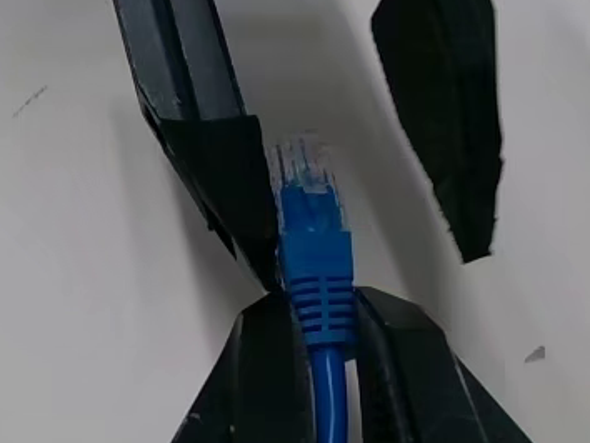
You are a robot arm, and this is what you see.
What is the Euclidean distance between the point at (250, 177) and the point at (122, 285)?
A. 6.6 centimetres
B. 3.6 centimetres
A
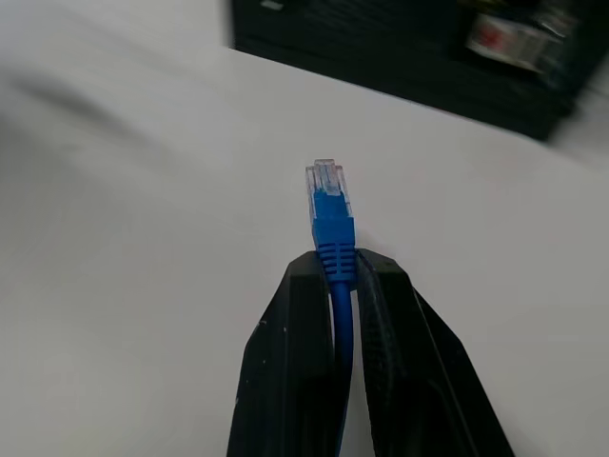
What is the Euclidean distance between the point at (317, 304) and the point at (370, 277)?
1.4 centimetres
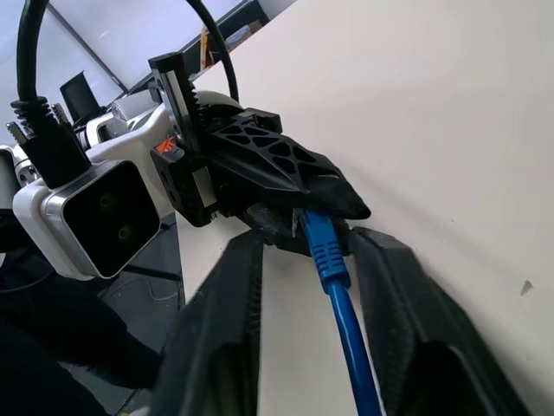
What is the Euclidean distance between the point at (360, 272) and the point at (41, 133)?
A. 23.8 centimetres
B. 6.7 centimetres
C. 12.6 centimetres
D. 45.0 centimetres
C
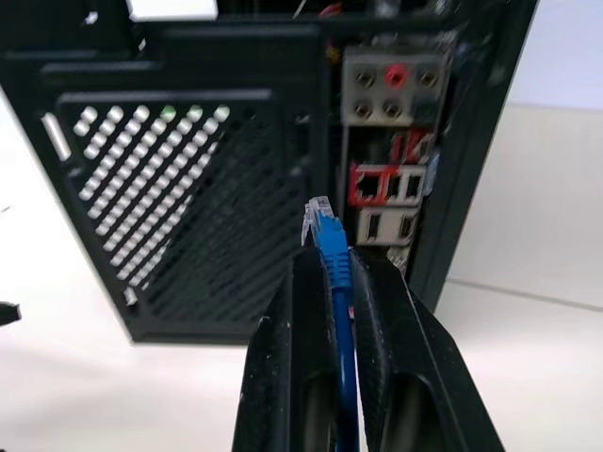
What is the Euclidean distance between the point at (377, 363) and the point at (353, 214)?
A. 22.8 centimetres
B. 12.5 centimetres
B
